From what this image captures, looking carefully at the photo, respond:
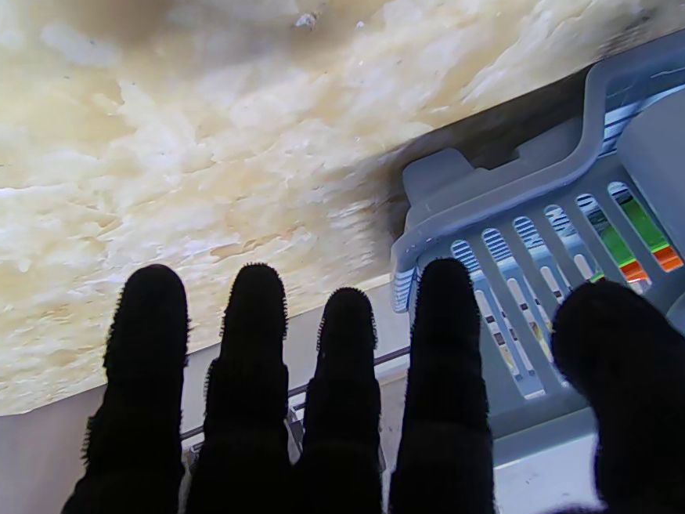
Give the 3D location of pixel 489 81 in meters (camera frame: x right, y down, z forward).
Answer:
(0.088, -0.104, 0.257)

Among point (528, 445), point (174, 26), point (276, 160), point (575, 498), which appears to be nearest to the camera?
point (174, 26)

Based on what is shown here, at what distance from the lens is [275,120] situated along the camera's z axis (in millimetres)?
229

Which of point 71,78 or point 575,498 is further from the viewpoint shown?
point 575,498

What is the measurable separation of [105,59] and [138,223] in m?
0.13

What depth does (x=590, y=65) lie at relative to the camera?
0.28 meters

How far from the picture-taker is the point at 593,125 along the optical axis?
0.853ft

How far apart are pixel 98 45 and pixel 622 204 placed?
0.910 feet

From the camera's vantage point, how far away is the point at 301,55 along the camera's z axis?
195 mm

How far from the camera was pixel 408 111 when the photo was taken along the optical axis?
0.26 metres

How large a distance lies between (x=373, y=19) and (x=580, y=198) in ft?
0.53

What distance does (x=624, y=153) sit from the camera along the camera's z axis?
0.25m

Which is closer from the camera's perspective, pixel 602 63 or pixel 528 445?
pixel 528 445

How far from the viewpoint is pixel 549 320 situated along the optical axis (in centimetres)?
24.1

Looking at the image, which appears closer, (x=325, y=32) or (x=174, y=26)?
(x=174, y=26)

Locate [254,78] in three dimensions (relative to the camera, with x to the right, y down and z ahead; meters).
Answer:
(-0.041, -0.082, 0.199)

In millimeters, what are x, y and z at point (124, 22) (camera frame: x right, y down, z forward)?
(-79, -85, 155)

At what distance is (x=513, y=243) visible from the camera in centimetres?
26.2

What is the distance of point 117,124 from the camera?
0.20 metres

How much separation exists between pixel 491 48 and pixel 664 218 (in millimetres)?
127

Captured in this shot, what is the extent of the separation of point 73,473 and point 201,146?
0.60 meters

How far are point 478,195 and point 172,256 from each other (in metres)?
0.23

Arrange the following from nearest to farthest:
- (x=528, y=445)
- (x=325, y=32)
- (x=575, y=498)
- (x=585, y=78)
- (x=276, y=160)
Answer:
(x=325, y=32) → (x=528, y=445) → (x=276, y=160) → (x=585, y=78) → (x=575, y=498)
